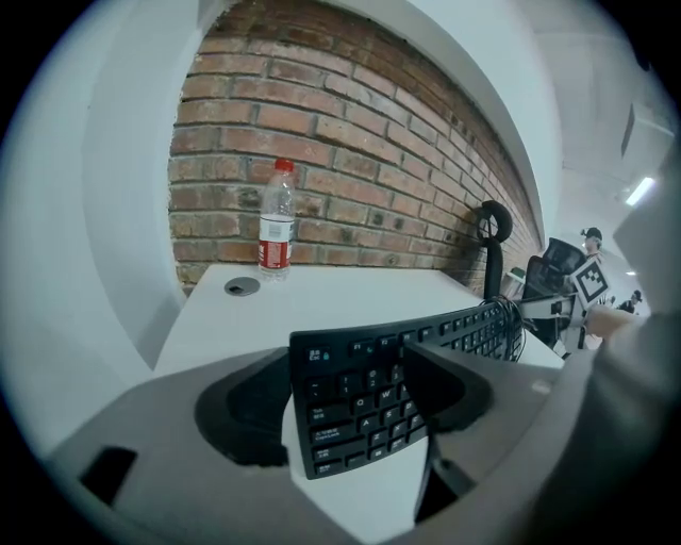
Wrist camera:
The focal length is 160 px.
### Guess how far the key rows at pixel (358, 410) is from the lens. A rough figure will do.
4 inches.

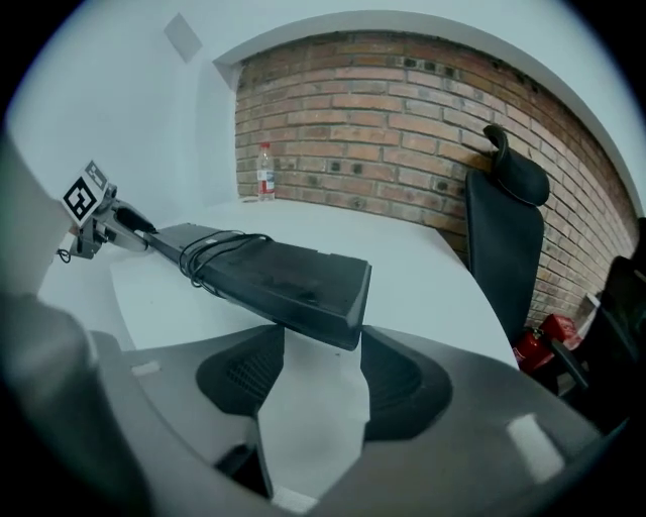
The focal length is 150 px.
### Guess how far point (407, 214) is from the lens. A rough figure will do.
19 inches.

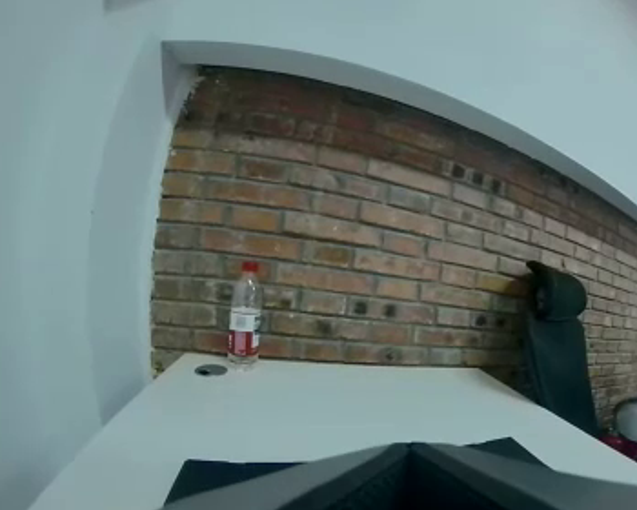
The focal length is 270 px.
### Guess how far the dark slab at pixel (222, 476) is from the lens. A rough figure will do.
9 inches.

